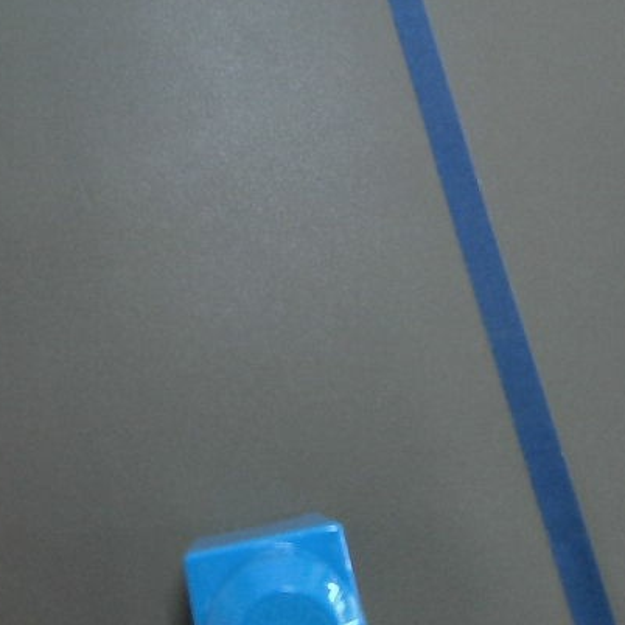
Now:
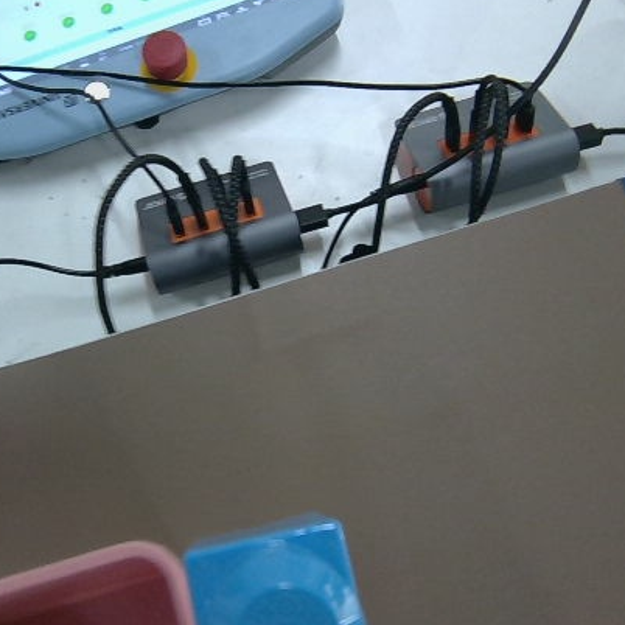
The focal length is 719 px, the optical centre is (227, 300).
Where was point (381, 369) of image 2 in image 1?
out of view
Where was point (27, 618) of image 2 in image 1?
out of view
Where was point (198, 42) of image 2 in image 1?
out of view
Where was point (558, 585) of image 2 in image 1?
[139, 517]
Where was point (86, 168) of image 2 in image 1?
out of view
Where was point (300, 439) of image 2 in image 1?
out of view
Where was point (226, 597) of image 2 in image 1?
moved
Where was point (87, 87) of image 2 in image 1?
out of view
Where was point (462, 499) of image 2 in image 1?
[15, 371]
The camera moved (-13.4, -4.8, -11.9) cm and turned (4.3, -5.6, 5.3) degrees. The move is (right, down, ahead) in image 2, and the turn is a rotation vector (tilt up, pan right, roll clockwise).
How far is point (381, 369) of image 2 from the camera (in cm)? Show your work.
Same point in image 1: out of view, so can't triangulate
Estimated depth: about 32.8 cm
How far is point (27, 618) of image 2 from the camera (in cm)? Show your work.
Same point in image 1: out of view, so can't triangulate
Estimated depth: about 30.5 cm
